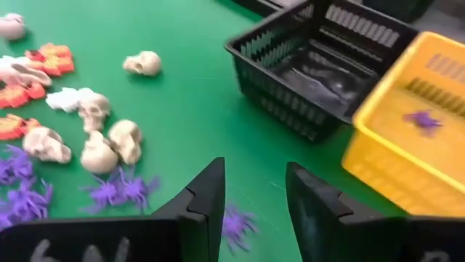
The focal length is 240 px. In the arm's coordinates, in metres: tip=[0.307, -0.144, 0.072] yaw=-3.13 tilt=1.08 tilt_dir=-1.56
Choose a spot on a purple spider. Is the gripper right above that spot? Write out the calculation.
Purple spider: at (236, 225)
Where the gripper would land: (250, 222)
Error right in the image ≈ -0.010 m
Error up in the image ≈ -0.002 m
Image right, in the arm's axes = (cos(yaw), sin(yaw)) = (cos(-3.13), sin(-3.13)) = (-1.000, -0.012)
Image up, in the arm's axes = (-sin(yaw), cos(yaw)) = (0.012, -1.000)
Move = error right · image right + error up · image up = -0.010 · (-1.000, -0.012) + (-0.002) · (0.012, -1.000) = (0.010, 0.002) m
Goal = tip + move = (0.307, -0.144) + (0.010, 0.002) = (0.317, -0.142) m
Distance to move = √(0.010² + 0.002²) = 0.010 m
Lined up (within 0.02 m)? 0.010 < 0.02, so yes
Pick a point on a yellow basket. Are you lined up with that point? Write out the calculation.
Yellow basket: at (417, 131)
Where the gripper would land: (250, 222)
Error right in the image ≈ 0.147 m
Error up in the image ≈ 0.076 m
Image right, in the arm's axes = (cos(yaw), sin(yaw)) = (cos(-3.13), sin(-3.13)) = (-1.000, -0.012)
Image up, in the arm's axes = (-sin(yaw), cos(yaw)) = (0.012, -1.000)
Move = error right · image right + error up · image up = 0.147 · (-1.000, -0.012) + 0.076 · (0.012, -1.000) = (-0.146, -0.078) m
Goal = tip + move = (0.307, -0.144) + (-0.146, -0.078) = (0.161, -0.222) m
Distance to move = √((-0.146)² + (-0.078)²) = 0.166 m
Lined up (within 0.02 m)? 0.166 ≥ 0.02, so no
